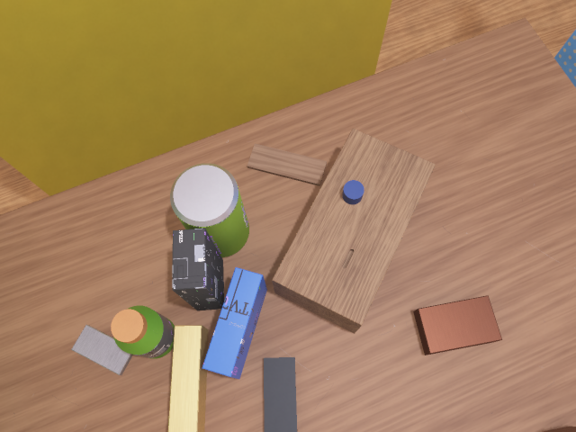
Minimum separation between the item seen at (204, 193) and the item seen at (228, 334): 0.034 m
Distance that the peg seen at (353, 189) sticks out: 0.016 m
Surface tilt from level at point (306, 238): 0 deg
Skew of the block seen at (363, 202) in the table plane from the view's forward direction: 31 deg
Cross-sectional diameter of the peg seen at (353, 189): 0.021 m
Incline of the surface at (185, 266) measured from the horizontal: 0 deg
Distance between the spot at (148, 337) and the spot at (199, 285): 0.079 m
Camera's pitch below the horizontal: 70 deg
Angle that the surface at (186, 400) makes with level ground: 0 deg
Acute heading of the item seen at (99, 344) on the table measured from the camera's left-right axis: 25 deg
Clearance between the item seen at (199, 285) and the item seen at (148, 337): 0.030 m
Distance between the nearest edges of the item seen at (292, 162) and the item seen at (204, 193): 0.054 m
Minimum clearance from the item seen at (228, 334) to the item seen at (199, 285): 0.011 m
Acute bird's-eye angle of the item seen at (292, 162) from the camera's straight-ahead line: 71 deg
